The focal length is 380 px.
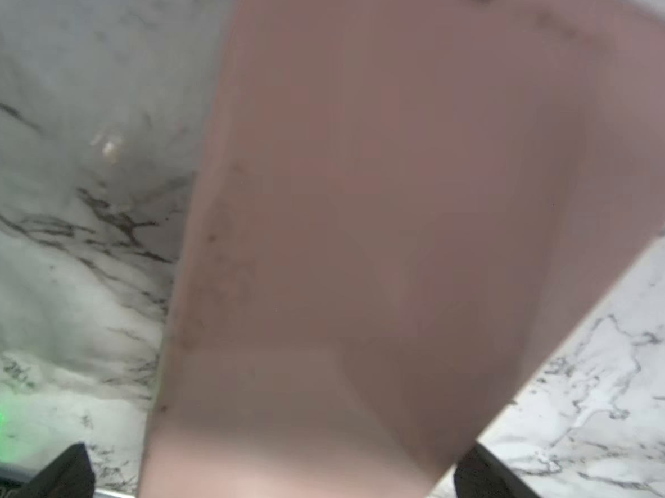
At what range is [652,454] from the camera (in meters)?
0.15

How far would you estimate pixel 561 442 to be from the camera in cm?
14.1

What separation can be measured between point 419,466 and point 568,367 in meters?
0.06

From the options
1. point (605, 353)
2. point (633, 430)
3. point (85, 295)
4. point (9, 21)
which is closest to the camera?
point (9, 21)

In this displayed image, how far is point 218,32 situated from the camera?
6.2 centimetres

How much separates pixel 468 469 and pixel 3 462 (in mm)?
142

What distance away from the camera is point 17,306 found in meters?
0.08

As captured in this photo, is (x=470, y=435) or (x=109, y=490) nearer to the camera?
(x=470, y=435)

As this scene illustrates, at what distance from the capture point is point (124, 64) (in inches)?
2.42

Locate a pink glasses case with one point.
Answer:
[414, 198]

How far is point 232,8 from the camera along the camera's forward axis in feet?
0.20

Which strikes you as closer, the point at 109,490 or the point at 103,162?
the point at 103,162

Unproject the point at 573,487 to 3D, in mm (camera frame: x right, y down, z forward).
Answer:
(87, 83, 158)

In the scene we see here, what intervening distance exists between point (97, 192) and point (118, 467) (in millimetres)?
97

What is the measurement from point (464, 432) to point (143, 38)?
9.5cm

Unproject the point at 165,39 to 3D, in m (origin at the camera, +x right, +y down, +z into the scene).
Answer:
(-0.029, -0.034, 0.061)

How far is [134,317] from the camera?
89mm

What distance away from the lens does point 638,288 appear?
0.357ft
